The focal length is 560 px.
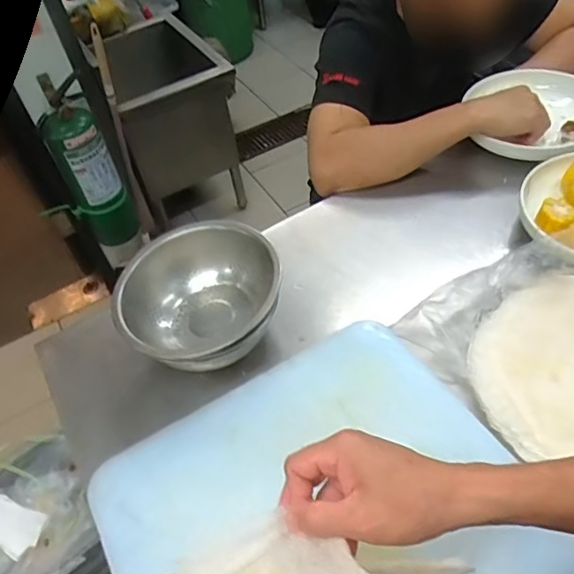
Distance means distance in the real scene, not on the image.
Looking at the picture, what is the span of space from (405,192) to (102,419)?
22.28 inches

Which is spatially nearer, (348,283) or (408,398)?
(408,398)

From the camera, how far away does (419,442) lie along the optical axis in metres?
0.597

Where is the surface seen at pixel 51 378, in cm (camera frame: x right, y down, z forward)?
(-31.5, 12.3, 75.2)

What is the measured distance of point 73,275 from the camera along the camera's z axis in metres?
2.368

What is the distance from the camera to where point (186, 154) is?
1915mm

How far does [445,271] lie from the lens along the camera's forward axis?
0.805m

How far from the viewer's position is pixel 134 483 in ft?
1.940

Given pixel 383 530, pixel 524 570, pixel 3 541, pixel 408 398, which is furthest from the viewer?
pixel 3 541

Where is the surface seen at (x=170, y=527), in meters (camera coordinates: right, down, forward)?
(-0.118, 0.244, 0.569)

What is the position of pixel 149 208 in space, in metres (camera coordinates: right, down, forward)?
(-0.456, -0.259, 1.861)

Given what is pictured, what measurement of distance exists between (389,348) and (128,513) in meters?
0.337

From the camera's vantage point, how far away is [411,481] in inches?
14.24

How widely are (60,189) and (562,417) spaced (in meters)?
1.475

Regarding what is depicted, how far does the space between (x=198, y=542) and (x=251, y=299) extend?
0.298 m

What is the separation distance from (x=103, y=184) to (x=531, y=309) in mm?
1208

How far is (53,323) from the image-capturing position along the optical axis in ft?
6.416

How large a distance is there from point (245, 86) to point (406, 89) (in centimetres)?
181.8

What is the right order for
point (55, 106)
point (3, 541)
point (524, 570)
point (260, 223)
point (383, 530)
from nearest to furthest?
point (383, 530)
point (524, 570)
point (3, 541)
point (55, 106)
point (260, 223)

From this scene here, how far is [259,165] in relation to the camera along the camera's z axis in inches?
84.29

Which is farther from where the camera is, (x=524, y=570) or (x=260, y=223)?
(x=260, y=223)

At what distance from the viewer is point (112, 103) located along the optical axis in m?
1.549

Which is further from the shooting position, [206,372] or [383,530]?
[206,372]
